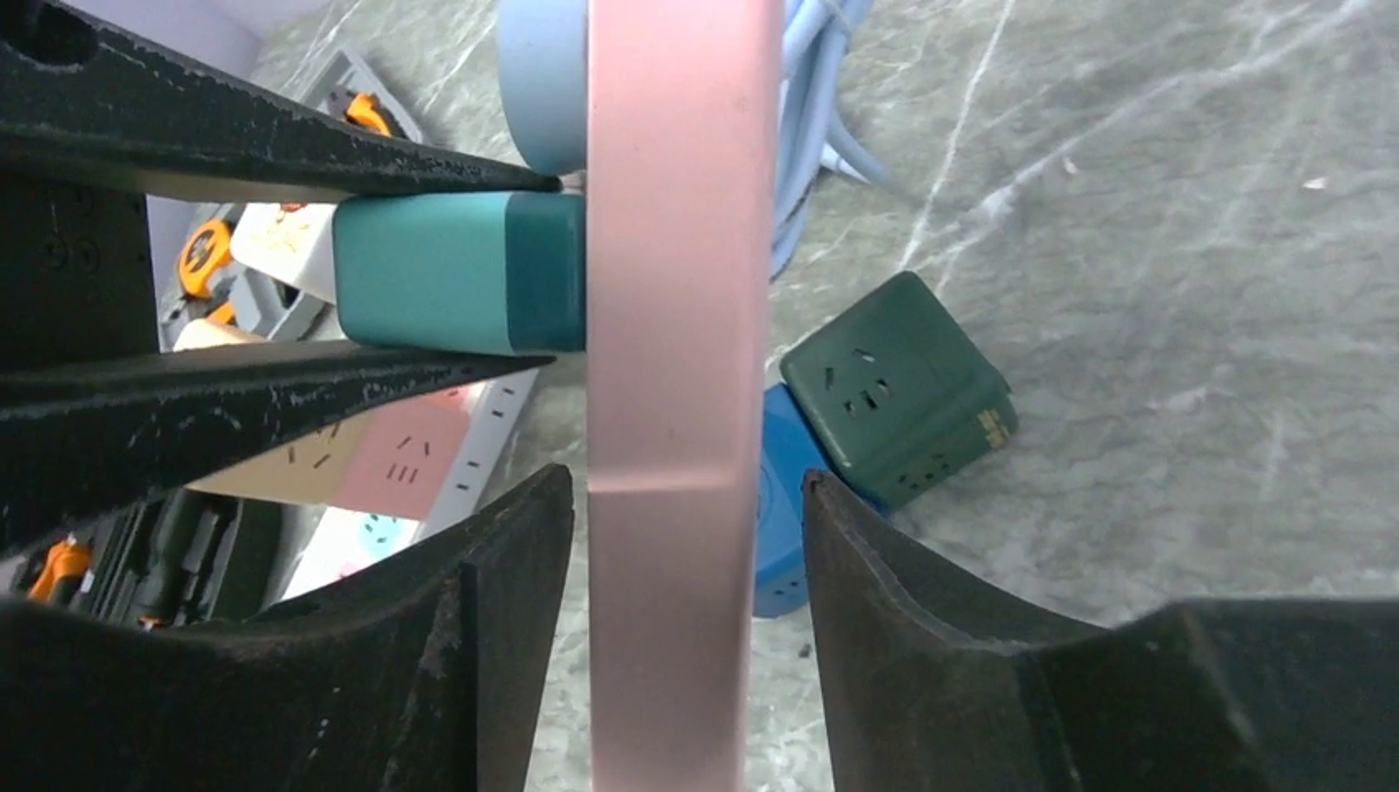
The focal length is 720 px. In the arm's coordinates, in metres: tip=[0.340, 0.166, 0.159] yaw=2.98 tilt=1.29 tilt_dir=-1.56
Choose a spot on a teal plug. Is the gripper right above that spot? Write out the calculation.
Teal plug: pixel (446, 273)
Where the gripper would land: (684, 482)
Error right in the picture ≈ -0.011 m
Error up in the picture ≈ 0.024 m
Picture right, in the arm's axes = (cos(yaw), sin(yaw)) = (cos(2.98), sin(2.98)) = (-0.987, 0.161)
Picture up, in the arm's axes = (-sin(yaw), cos(yaw)) = (-0.161, -0.987)
Move = error right · picture right + error up · picture up = -0.011 · (-0.987, 0.161) + 0.024 · (-0.161, -0.987) = (0.007, -0.025) m
New position = tip + move = (0.340, 0.166) + (0.007, -0.025) = (0.347, 0.141) m
Distance to move = √(0.007² + (-0.025)²) = 0.026 m
Lined up (within 0.02 m)? 0.026 ≥ 0.02, so no
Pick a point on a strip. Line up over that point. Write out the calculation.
Strip: pixel (685, 330)
Where the gripper would land: (684, 482)
Error right in the picture ≈ 0.022 m
Error up in the picture ≈ 0.013 m
Picture right, in the arm's axes = (cos(yaw), sin(yaw)) = (cos(2.98), sin(2.98)) = (-0.987, 0.161)
Picture up, in the arm's axes = (-sin(yaw), cos(yaw)) = (-0.161, -0.987)
Move = error right · picture right + error up · picture up = 0.022 · (-0.987, 0.161) + 0.013 · (-0.161, -0.987) = (-0.024, -0.009) m
New position = tip + move = (0.340, 0.166) + (-0.024, -0.009) = (0.316, 0.157) m
Distance to move = √((-0.024)² + (-0.009)²) = 0.026 m
Lined up before the move (within 0.02 m)? 0.026 ≥ 0.02, so no
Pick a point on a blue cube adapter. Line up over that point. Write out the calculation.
Blue cube adapter: pixel (776, 512)
Where the gripper would land: (684, 482)
Error right in the picture ≈ -0.021 m, ignoring height (the point only appears right of the landing spot because of the viewpoint)
Error up in the picture ≈ 0.012 m, ignoring height (the point only appears below the landing spot because of the viewpoint)
Picture right, in the arm's axes = (cos(yaw), sin(yaw)) = (cos(2.98), sin(2.98)) = (-0.987, 0.161)
Picture up, in the arm's axes = (-sin(yaw), cos(yaw)) = (-0.161, -0.987)
Move = error right · picture right + error up · picture up = -0.021 · (-0.987, 0.161) + 0.012 · (-0.161, -0.987) = (0.019, -0.015) m
New position = tip + move = (0.340, 0.166) + (0.019, -0.015) = (0.359, 0.151) m
Distance to move = √(0.019² + (-0.015)²) = 0.024 m
Lined up before the move (within 0.02 m)? 0.024 ≥ 0.02, so no
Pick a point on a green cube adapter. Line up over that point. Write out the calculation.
Green cube adapter: pixel (899, 388)
Where the gripper would land: (684, 482)
Error right in the picture ≈ 0.023 m
Error up in the picture ≈ 0.048 m
Picture right, in the arm's axes = (cos(yaw), sin(yaw)) = (cos(2.98), sin(2.98)) = (-0.987, 0.161)
Picture up, in the arm's axes = (-sin(yaw), cos(yaw)) = (-0.161, -0.987)
Move = error right · picture right + error up · picture up = 0.023 · (-0.987, 0.161) + 0.048 · (-0.161, -0.987) = (-0.030, -0.044) m
New position = tip + move = (0.340, 0.166) + (-0.030, -0.044) = (0.310, 0.122) m
Distance to move = √((-0.030)² + (-0.044)²) = 0.053 m
Lined up before the move (within 0.02 m)? 0.053 ≥ 0.02, so no
